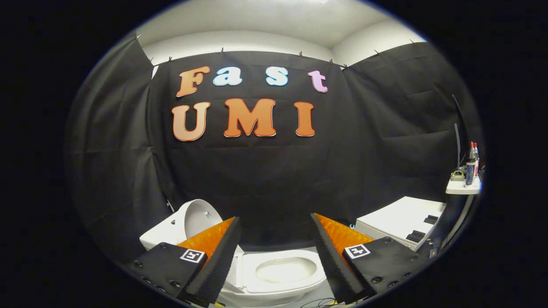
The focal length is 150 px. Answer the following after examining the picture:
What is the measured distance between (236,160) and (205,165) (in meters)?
0.26

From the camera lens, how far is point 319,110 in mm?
1296

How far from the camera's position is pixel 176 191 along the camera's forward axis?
1027 millimetres

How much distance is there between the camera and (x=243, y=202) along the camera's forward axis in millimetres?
1108

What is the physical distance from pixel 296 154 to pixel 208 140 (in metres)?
0.71

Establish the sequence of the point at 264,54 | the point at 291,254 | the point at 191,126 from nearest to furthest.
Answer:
the point at 291,254
the point at 191,126
the point at 264,54

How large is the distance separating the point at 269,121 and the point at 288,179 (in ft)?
1.83

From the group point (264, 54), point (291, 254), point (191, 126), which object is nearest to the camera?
point (291, 254)

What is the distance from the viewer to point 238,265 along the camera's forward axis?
0.47 meters

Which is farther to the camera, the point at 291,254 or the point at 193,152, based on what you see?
the point at 193,152

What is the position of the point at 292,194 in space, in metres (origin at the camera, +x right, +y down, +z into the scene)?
(0.154, 0.389, 1.176)

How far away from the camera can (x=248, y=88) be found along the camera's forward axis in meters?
1.14

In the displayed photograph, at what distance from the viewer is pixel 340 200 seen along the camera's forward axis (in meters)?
1.26

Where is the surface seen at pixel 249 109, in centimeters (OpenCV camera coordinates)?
(-19.7, -41.4, 112.0)

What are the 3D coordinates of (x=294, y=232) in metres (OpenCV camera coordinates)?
(0.201, 0.856, 1.189)

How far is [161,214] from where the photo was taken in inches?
30.76

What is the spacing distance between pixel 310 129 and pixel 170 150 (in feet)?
3.98

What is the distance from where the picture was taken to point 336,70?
1531 mm

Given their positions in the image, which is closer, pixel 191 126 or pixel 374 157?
pixel 191 126

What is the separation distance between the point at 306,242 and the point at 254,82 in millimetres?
1853

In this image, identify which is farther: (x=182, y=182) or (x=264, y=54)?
(x=264, y=54)

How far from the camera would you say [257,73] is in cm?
118.1

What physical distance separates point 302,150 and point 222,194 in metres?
0.79
